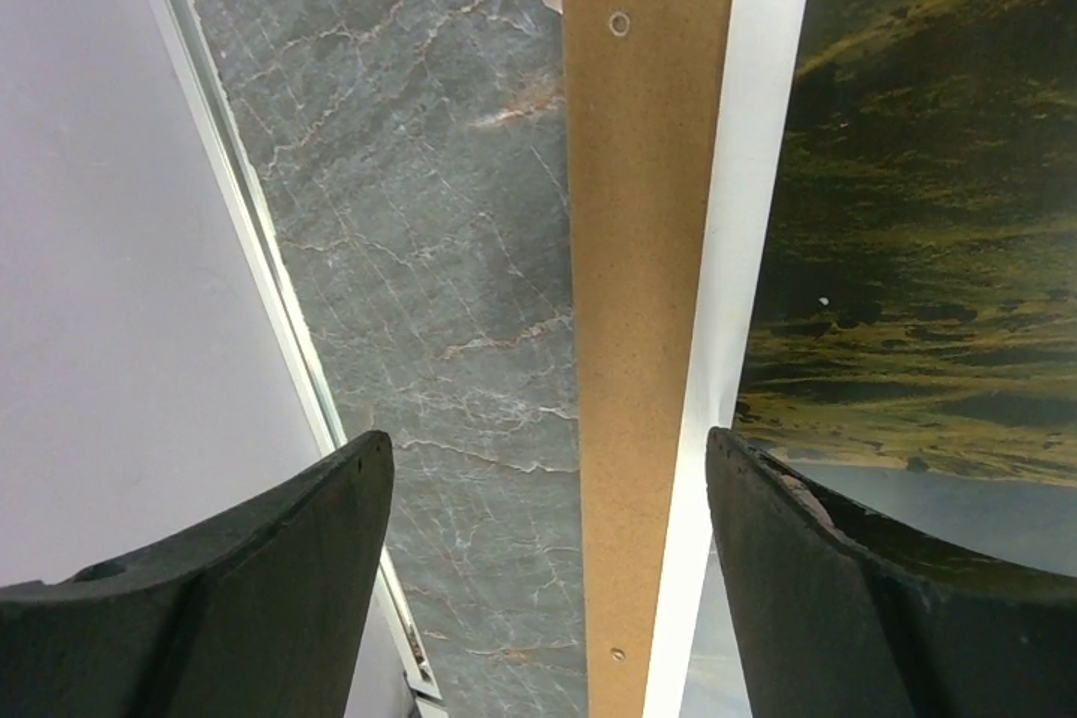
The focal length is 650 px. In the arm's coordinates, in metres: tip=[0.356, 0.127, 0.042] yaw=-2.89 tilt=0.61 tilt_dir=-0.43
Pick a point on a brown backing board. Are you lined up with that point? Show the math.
Brown backing board: at (643, 75)
Spot straight below the gripper: (595, 387)
Gap right in the image ≈ 0.009 m
Gap up in the image ≈ 0.076 m
Image right, in the arm's axes = (cos(yaw), sin(yaw)) = (cos(-2.89), sin(-2.89)) = (-0.969, -0.249)
Image up, in the arm's axes = (-sin(yaw), cos(yaw)) = (0.249, -0.969)
Move = gap right × image right + gap up × image up = 0.009 × (-0.969, -0.249) + 0.076 × (0.249, -0.969) = (0.010, -0.076) m
Target = tip + move = (0.356, 0.127) + (0.010, -0.076) = (0.366, 0.051) m
Length of the move = √(0.010² + (-0.076)²) = 0.077 m
Lined up (within 0.02 m)? 0.077 ≥ 0.02, so no
